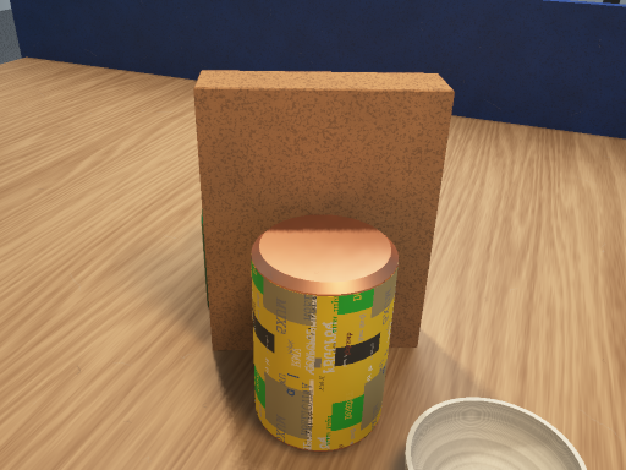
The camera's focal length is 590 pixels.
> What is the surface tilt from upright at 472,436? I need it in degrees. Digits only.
43
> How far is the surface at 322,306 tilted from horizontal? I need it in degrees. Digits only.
90
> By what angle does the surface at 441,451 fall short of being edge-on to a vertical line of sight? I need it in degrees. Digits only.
49
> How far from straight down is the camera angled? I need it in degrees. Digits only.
61
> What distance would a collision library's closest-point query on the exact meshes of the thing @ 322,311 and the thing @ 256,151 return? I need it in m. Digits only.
0.013
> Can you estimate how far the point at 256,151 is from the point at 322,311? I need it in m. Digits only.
0.102
